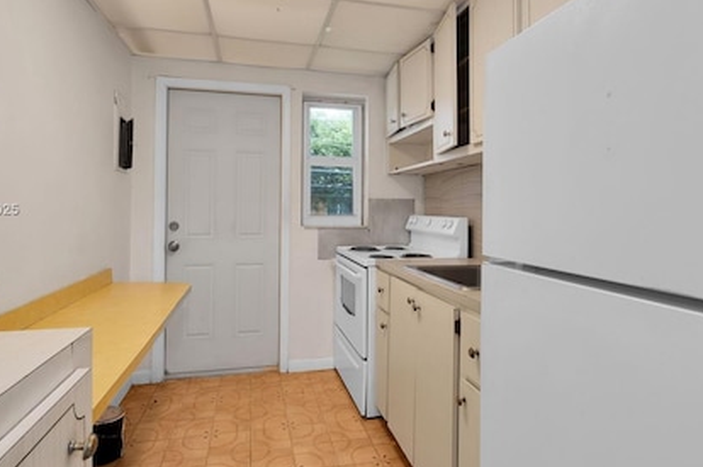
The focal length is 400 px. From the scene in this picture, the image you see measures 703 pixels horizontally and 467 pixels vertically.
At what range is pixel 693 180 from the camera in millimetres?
470

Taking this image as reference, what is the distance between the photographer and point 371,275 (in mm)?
2312

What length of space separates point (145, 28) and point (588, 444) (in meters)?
2.66

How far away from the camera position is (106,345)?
1284mm

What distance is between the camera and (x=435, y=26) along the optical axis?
2160mm

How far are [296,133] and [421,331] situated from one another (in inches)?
71.8

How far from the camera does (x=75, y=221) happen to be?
185cm

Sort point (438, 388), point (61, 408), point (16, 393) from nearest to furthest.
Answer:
point (16, 393) < point (61, 408) < point (438, 388)

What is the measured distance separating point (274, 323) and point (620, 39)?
2819 mm

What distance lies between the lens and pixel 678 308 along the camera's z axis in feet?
1.65

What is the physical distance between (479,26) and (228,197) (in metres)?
1.99

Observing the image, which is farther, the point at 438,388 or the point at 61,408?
the point at 438,388

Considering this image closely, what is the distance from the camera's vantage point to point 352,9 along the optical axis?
201 centimetres

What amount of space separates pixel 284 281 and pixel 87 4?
1.99m

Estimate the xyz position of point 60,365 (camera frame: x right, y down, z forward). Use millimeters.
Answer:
(-471, 211, 657)

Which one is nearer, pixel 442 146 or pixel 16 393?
pixel 16 393

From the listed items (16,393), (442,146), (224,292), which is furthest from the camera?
(224,292)

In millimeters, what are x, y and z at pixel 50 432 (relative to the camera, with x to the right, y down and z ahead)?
(-449, 293, 612)

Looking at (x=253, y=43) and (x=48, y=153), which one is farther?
(x=253, y=43)

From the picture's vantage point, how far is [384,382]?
2.18m

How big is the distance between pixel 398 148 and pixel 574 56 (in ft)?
7.82

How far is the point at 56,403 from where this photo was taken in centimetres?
62

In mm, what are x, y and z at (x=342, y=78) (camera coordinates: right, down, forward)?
(-75, -1170, 2969)
